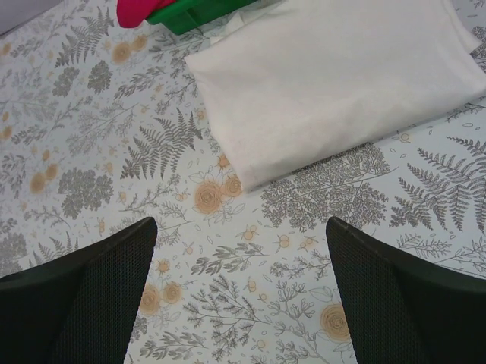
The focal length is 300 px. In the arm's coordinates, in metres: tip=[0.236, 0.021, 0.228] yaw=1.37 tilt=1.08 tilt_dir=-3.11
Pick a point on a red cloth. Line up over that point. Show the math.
Red cloth: pixel (132, 11)
Where the gripper would land: (315, 230)
Gap right in the picture ≈ -0.222 m
Gap up in the picture ≈ 0.295 m
Picture right, in the arm's axes = (cos(yaw), sin(yaw)) = (cos(1.37), sin(1.37)) = (0.199, 0.980)
Picture up, in the arm's axes = (-sin(yaw), cos(yaw)) = (-0.980, 0.199)
Move = gap right × picture right + gap up × picture up = -0.222 × (0.199, 0.980) + 0.295 × (-0.980, 0.199) = (-0.333, -0.159) m
Goal = tip + move = (0.236, 0.021) + (-0.333, -0.159) = (-0.097, -0.138) m
Distance to move = √((-0.333)² + (-0.159)²) = 0.369 m
Lined up before the move (within 0.02 m)? 0.369 ≥ 0.02, so no
